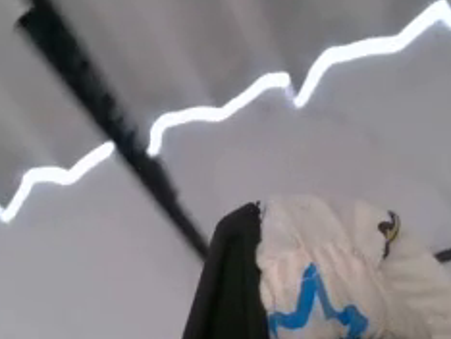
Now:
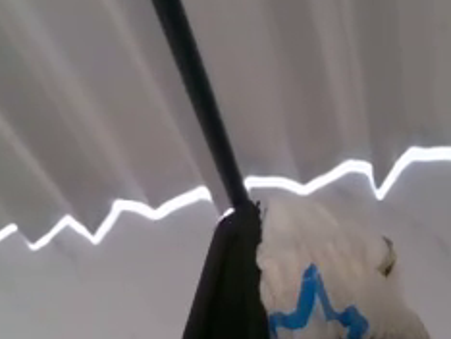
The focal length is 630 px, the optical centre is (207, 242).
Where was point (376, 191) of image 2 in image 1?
[296, 99]
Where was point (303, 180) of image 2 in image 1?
[218, 104]
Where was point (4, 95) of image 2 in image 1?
out of view
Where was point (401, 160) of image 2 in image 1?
[319, 64]
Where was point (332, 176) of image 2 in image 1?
[249, 95]
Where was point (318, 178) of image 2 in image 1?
[234, 99]
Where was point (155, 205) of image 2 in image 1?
[66, 168]
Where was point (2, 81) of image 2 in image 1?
out of view
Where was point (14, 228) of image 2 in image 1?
out of view
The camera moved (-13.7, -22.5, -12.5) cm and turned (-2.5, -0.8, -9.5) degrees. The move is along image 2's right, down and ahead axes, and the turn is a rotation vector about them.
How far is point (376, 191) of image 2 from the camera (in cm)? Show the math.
In image 1: (296, 99)
Lens distortion: small
Without the rotation = (296, 99) rotated by (2.5, 0.8, 9.5) degrees = (331, 87)
Disparity in y = 87 − 191 = -104 px
Pixels from centre = 87 − 242 = -155 px
Depth = (focal length × move down − pixels from centre × move ahead) ÷ disparity = (630 × (-22.5) − (-155) × (-12.5)) ÷ (-104) = (-14175 − 1937.5) ÷ (-104) = -16112.5 ÷ (-104) = 154.9 cm
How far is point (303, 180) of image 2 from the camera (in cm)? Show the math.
In image 1: (218, 104)
Lens distortion: small
Without the rotation = (218, 104) rotated by (2.5, 0.8, 9.5) degrees = (252, 79)
Disparity in y = 79 − 180 = -101 px
Pixels from centre = 79 − 242 = -163 px
Depth = (focal length × move down − pixels from centre × move ahead) ÷ disparity = (630 × (-22.5) − (-163) × (-12.5)) ÷ (-101) = (-14175 − 2037.5) ÷ (-101) = -16212.5 ÷ (-101) = 160.5 cm
